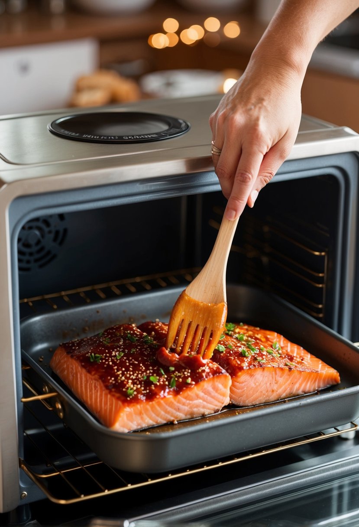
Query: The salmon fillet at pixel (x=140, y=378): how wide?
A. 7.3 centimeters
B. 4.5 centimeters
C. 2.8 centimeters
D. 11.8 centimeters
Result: D. 11.8 centimeters
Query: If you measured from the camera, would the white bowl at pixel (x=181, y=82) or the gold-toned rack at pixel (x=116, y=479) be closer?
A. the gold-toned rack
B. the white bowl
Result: A. the gold-toned rack
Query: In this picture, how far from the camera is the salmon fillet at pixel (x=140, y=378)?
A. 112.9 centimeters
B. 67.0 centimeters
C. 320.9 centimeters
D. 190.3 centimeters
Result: A. 112.9 centimeters
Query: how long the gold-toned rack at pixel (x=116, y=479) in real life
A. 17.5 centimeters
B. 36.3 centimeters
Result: B. 36.3 centimeters
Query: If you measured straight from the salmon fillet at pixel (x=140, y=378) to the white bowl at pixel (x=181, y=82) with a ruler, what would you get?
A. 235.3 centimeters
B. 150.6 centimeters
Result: B. 150.6 centimeters
